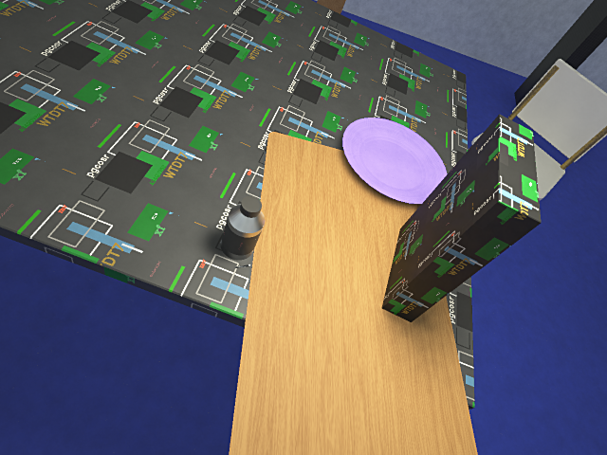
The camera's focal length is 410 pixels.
**Question:** If I drew a straight line from the bottle seen at (243,228) to the plate seen at (393,159), how long would it be? Answer in cm.
**Answer:** Around 47.2 cm

**Question:** Now find how far point (415,144) is from the box seen at (466,220). Answer in cm.
**Answer:** Around 49.5 cm

**Question:** Give the depth of the box seen at (466,220) relative to the camera. Answer in cm.
**Answer:** Around 52.2 cm

**Question:** I want to know how far the bottle seen at (243,228) is from the camera. Answer in cm.
**Answer:** Around 59.4 cm

**Question:** What's the camera depth reading for point (415,144)? Answer in cm.
**Answer:** Around 97.5 cm

**Question:** Estimate the camera's range to point (519,153). Answer in cm.
**Answer:** Around 53.7 cm

